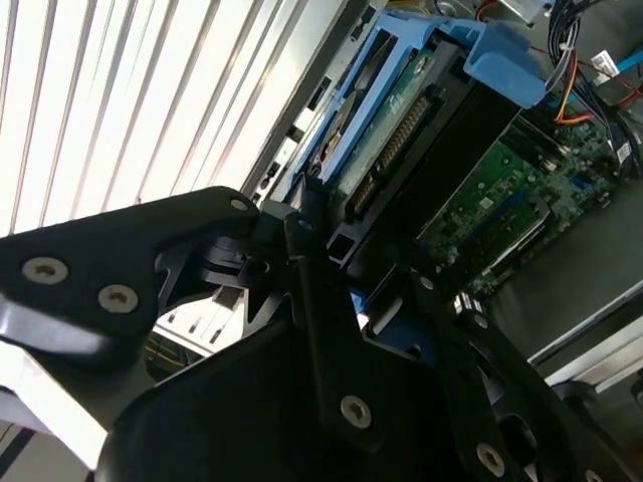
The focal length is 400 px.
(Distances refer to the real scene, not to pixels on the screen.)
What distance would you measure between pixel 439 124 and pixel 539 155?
1.271 feet

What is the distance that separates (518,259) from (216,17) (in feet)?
1.518

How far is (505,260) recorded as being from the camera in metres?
0.513

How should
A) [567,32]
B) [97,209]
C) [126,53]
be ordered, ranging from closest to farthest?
[567,32], [126,53], [97,209]

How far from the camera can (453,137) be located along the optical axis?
11.6cm

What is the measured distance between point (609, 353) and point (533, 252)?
255mm

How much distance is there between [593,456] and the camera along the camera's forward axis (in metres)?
0.083

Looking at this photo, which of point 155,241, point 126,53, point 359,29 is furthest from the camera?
point 126,53

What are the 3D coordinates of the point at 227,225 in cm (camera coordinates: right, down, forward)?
(-2.4, -0.4, 10.3)

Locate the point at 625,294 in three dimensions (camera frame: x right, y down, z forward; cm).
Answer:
(27.2, 4.9, 35.0)

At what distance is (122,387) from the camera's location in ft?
0.209

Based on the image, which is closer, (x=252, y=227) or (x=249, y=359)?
(x=249, y=359)

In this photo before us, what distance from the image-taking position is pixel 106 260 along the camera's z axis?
0.074 meters

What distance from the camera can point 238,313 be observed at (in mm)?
651

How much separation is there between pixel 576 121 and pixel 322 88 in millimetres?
267

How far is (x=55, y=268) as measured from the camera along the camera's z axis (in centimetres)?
6.8

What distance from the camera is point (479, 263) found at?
0.460 metres

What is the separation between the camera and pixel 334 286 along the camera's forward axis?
0.092 metres

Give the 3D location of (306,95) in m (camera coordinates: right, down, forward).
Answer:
(-0.009, -0.106, 0.294)

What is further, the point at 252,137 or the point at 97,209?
the point at 97,209

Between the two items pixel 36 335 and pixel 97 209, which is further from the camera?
pixel 97 209

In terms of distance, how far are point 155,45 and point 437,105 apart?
1.450ft

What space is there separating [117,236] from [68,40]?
1.668 ft
